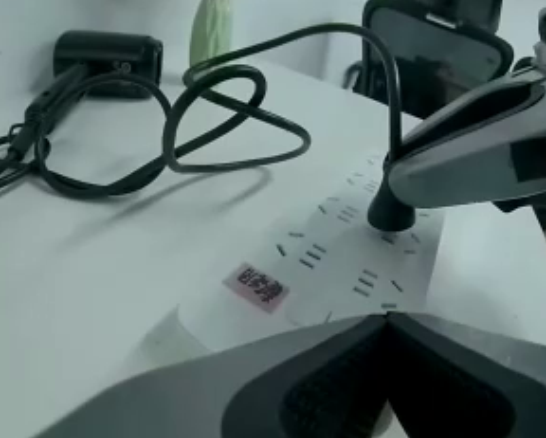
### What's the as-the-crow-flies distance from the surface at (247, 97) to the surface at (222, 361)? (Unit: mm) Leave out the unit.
379

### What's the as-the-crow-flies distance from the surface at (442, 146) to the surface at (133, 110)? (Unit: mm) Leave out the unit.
322

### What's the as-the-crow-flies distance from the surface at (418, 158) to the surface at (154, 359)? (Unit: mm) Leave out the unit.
148

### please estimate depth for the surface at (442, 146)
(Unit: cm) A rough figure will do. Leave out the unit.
10

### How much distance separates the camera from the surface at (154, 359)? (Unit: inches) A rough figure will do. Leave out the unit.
5

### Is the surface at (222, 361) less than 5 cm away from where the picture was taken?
No.

